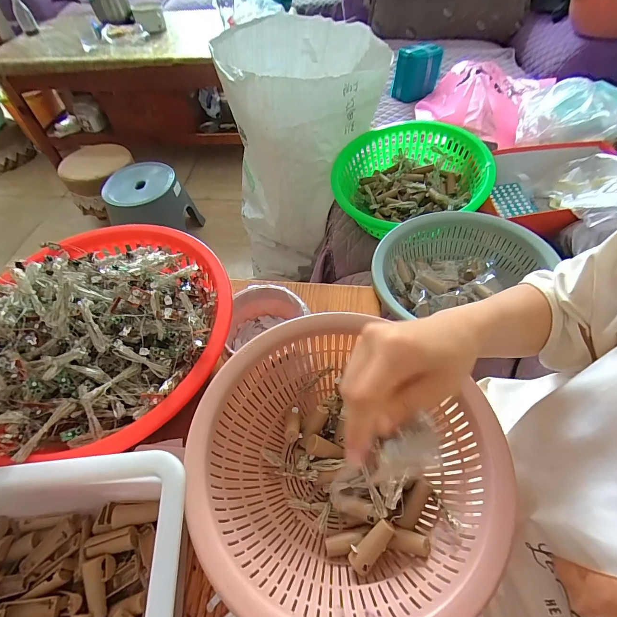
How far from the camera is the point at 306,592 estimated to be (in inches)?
11.27

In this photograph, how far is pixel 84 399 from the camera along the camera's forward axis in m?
0.330

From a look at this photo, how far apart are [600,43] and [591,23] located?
0.080 meters

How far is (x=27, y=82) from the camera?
1.346 meters

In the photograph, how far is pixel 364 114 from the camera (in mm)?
756

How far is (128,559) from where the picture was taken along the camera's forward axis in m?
0.322

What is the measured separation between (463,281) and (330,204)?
16.29 inches

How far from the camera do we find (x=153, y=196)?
119.5 cm

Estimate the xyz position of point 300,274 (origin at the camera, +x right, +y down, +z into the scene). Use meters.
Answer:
(-0.029, -0.115, 1.119)

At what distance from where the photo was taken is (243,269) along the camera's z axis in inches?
52.61

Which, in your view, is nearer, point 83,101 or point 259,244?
point 259,244

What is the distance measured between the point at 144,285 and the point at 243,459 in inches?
9.36

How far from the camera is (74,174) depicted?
1245 millimetres

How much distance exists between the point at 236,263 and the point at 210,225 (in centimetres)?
25.1

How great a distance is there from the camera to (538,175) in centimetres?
73.3

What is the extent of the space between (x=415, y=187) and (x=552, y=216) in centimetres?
26.8

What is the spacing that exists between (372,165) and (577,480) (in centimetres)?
77.4

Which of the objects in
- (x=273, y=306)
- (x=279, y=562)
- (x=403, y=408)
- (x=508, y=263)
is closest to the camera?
(x=403, y=408)

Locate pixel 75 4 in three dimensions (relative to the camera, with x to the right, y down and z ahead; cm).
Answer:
(-104.0, -135.5, 148.1)

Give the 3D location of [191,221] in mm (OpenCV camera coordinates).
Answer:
(-509, -376, 1428)

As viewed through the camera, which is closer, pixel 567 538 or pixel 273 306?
pixel 567 538

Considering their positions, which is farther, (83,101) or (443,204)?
(83,101)

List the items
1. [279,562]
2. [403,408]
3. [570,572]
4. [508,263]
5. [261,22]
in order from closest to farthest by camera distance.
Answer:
1. [403,408]
2. [570,572]
3. [279,562]
4. [508,263]
5. [261,22]
